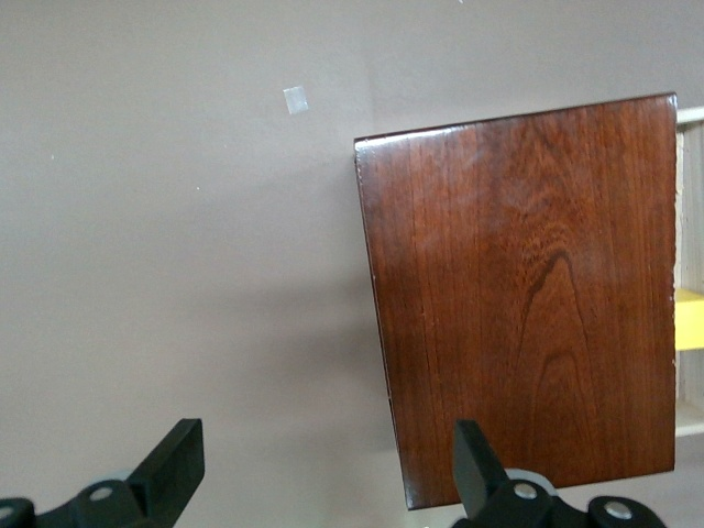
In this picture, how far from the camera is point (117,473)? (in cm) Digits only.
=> 61.5
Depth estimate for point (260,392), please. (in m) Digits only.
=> 0.597
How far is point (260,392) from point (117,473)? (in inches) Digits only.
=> 9.8
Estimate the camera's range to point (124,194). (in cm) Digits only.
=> 53.9
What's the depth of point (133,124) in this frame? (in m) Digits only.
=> 0.523
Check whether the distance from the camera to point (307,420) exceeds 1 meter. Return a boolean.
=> false
